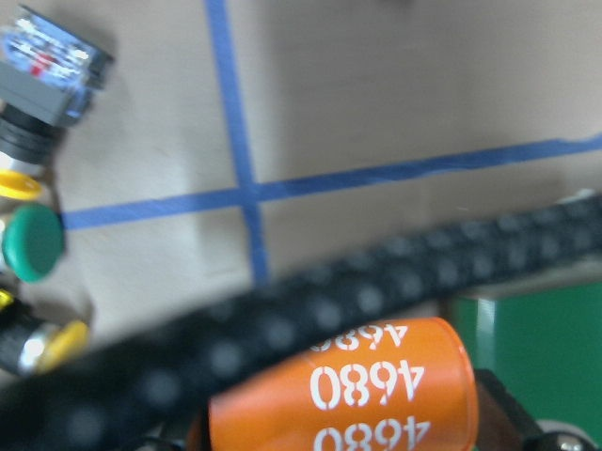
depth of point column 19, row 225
approx. 19.8 centimetres

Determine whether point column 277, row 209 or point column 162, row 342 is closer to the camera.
point column 162, row 342

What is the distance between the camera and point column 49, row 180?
approx. 22.3 centimetres

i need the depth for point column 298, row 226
approx. 23.9 centimetres

